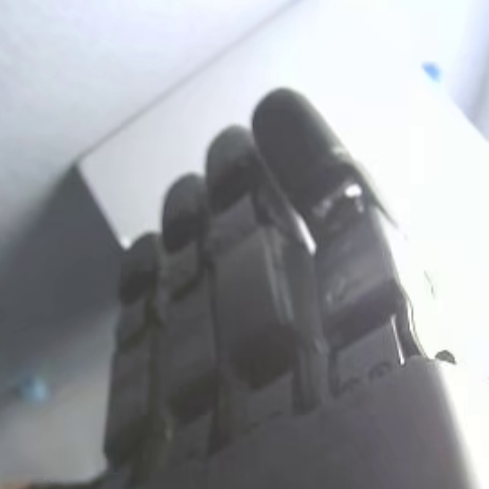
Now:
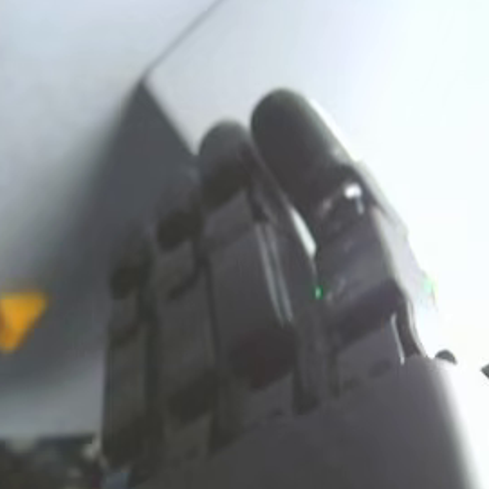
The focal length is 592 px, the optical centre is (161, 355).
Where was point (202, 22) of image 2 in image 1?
[134, 122]
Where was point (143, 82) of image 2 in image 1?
[75, 166]
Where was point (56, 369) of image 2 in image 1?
out of view
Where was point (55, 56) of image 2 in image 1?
out of view
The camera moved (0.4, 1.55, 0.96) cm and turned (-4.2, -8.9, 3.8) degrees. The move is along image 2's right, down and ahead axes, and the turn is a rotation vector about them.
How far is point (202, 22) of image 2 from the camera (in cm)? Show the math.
Same point in image 1: (134, 122)
Lens distortion: small
With the camera's turn undone = (134, 122) rotated by (4.2, 8.9, -3.8) degrees = (209, 69)
Parallax in y = 69 - 22 = 47 px
Pixels from centre = 69 - 355 = -286 px
Depth = (focal length * move down - pixels from centre * move ahead) / parallax = (592 * 1.55 - (-286) * 0.96) / 47 = (917.6 - (-274.56)) / 47 = 1192.16 / 47 = 25.4 cm
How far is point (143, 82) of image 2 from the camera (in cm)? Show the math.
Same point in image 1: (75, 166)
Lens distortion: small
With the camera's turn undone = (75, 166) rotated by (4.2, 8.9, -3.8) degrees = (153, 123)
Parallax in y = 123 - 82 = 41 px
Pixels from centre = 123 - 355 = -232 px
Depth = (focal length * move down - pixels from centre * move ahead) / parallax = (592 * 1.55 - (-232) * 0.96) / 41 = (917.6 - (-222.72)) / 41 = 1140.32 / 41 = 27.8 cm
